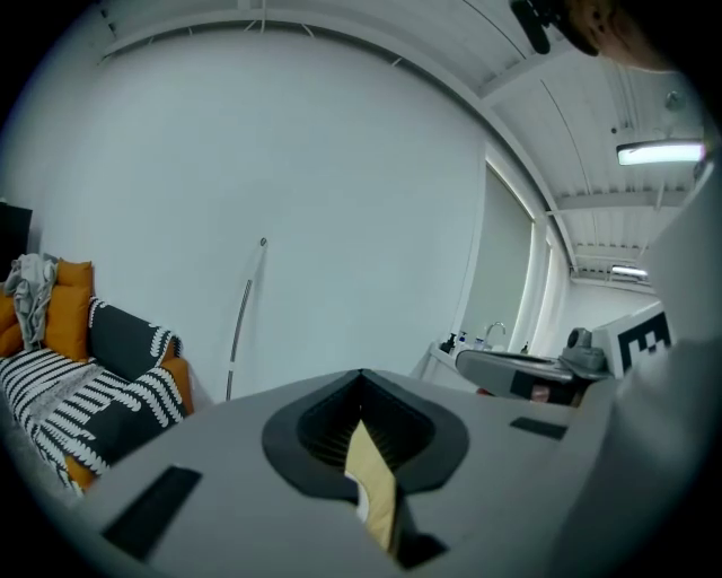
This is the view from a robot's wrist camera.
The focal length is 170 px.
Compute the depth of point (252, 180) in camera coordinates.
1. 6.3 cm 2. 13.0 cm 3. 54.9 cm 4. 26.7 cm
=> 3
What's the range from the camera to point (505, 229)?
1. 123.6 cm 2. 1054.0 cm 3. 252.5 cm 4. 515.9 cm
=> 1
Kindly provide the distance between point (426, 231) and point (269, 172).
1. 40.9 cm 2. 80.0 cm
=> 2
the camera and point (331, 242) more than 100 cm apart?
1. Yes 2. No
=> 2
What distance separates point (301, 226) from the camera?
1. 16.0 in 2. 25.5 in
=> 2
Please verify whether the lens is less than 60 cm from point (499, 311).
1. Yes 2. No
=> 2
